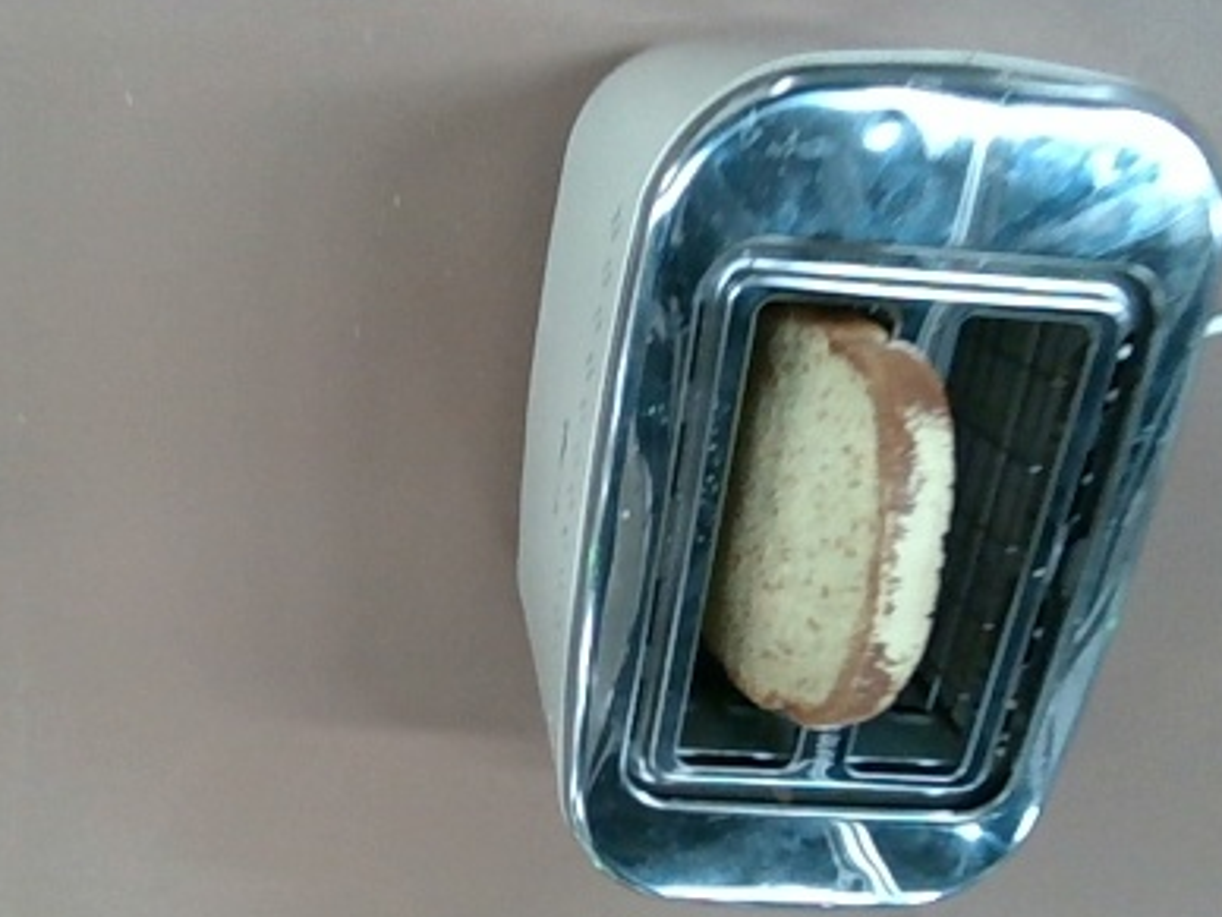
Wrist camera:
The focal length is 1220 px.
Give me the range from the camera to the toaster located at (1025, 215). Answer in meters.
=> Approximately 0.294 m.
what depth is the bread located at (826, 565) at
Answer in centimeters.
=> Approximately 30.7 cm.
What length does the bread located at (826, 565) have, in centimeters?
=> Approximately 10.6 cm.
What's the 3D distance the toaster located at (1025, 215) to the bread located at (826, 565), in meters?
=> Approximately 0.097 m.
